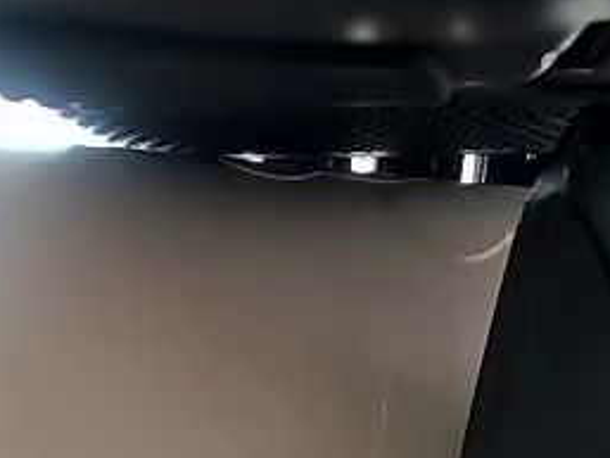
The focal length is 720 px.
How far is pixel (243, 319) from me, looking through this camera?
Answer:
8.3 cm
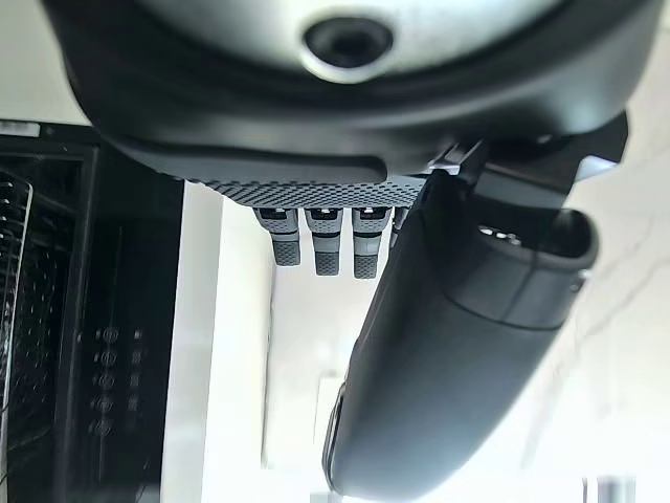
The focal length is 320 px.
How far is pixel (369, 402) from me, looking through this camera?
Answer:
7.5 cm
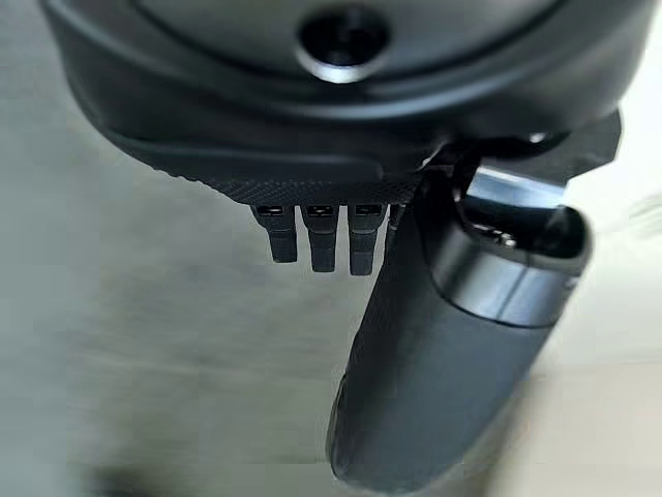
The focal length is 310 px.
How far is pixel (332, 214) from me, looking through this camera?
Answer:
12.7 cm
